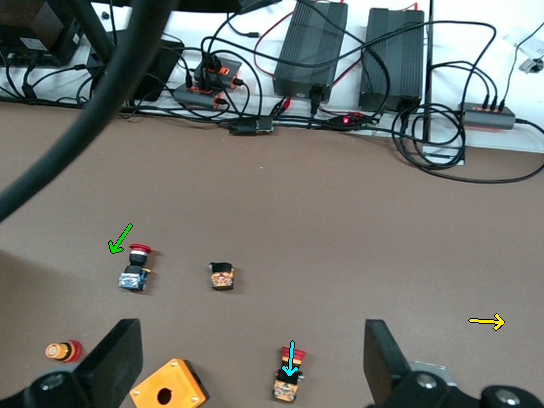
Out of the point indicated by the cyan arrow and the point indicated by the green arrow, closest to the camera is the point indicated by the cyan arrow.
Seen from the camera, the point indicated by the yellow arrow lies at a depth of 58.5 cm.
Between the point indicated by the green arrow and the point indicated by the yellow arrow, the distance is 68.0 cm.
